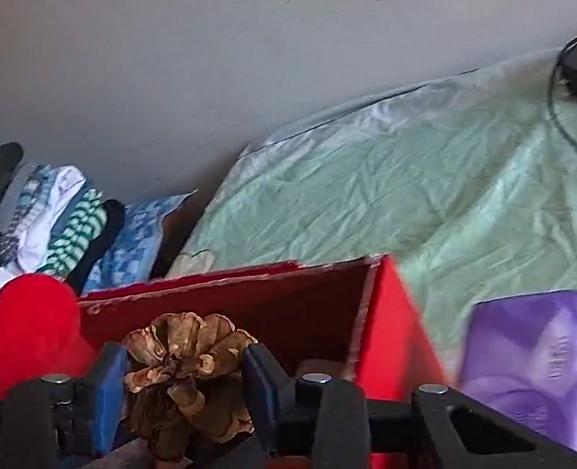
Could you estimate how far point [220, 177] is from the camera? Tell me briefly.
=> Estimated at 78.5 centimetres.
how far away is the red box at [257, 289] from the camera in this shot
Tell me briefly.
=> Looks like 28.8 centimetres.
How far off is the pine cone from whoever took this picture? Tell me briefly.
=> I'd say 14.4 centimetres.
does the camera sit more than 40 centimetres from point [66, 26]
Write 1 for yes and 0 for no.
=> 1
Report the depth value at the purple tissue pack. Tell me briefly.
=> Its depth is about 19.6 centimetres.
